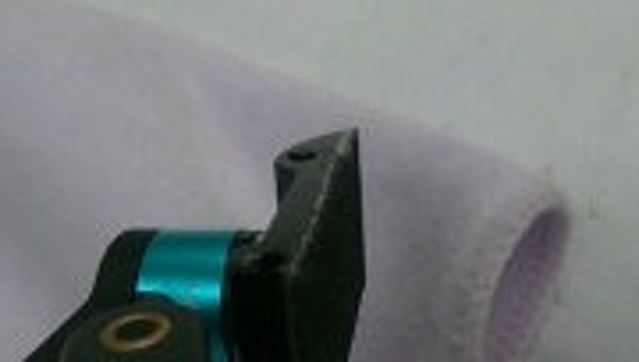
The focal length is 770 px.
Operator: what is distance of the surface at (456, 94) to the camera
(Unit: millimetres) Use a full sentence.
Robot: The surface at (456, 94) appears at a camera distance of 145 millimeters.
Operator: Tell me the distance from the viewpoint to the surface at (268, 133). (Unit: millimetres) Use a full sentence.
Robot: The distance between the camera and the surface at (268, 133) comes out to 125 millimeters.
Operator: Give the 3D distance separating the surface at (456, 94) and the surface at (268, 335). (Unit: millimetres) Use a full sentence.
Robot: In the real scene, the surface at (456, 94) and the surface at (268, 335) are separated by 84 millimeters, point to point.
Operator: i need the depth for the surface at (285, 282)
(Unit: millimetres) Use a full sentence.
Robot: Seen from the camera, the surface at (285, 282) lies at a depth of 71 millimeters.
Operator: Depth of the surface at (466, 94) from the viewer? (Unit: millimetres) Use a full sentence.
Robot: The surface at (466, 94) lies at roughly 144 millimeters from the camera.
